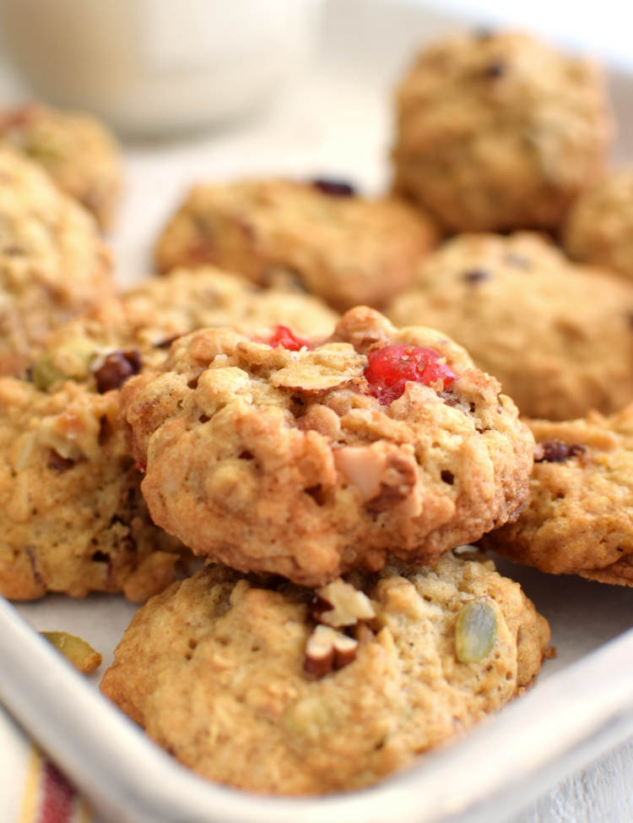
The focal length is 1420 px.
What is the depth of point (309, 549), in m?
0.197
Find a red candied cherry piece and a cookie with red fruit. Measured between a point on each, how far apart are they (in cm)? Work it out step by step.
Red candied cherry piece: at (404, 370), depth ≈ 21.7 cm
Cookie with red fruit: at (324, 446), depth ≈ 20.0 cm
Gap in the image plane ≈ 1.7 cm
Depth gap = 21.7 - 20.0 = 1.7 cm
Total distance = sqrt(gap in the image plane^2 + depth gap^2) = sqrt(1.7^2 + 1.7^2) = 2.4 cm
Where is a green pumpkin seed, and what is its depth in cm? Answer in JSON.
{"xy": [475, 630], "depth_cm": 20.7}
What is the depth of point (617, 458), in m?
0.234
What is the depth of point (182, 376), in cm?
21.8
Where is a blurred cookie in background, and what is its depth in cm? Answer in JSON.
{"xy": [300, 237], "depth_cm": 33.6}
